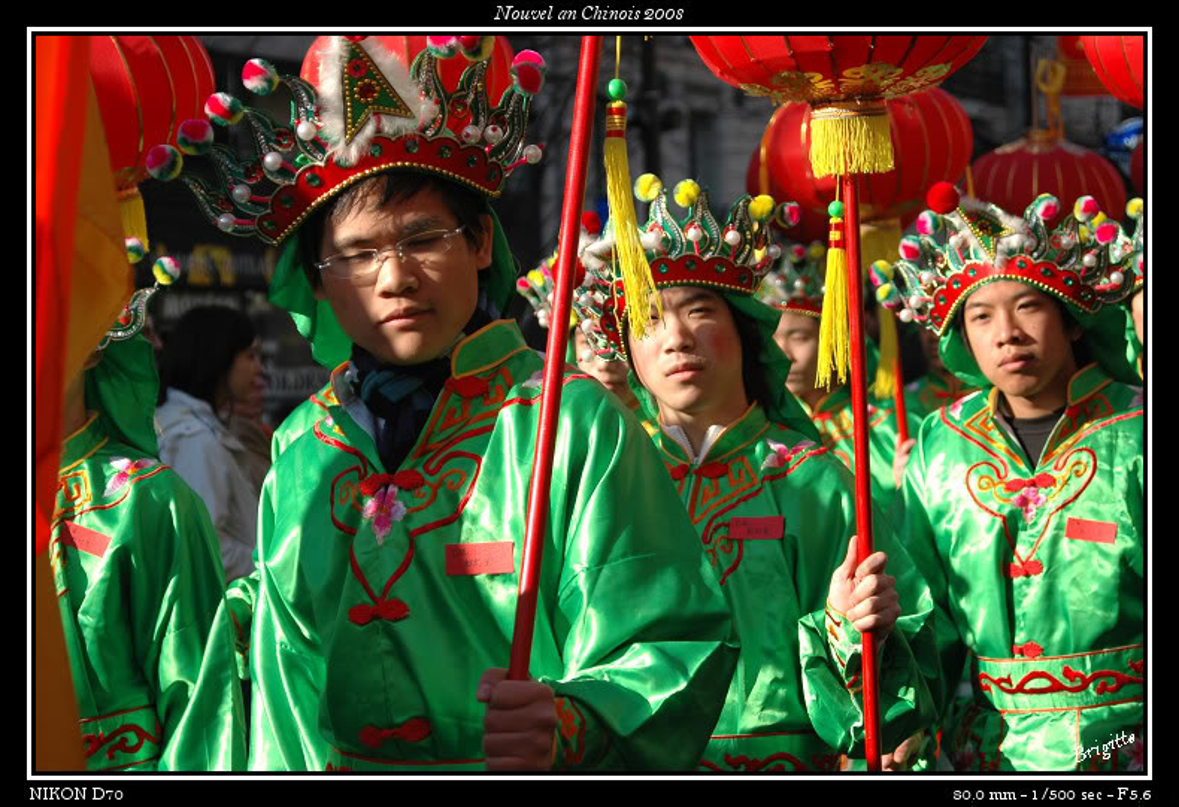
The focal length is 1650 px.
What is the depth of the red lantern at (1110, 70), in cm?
556.2
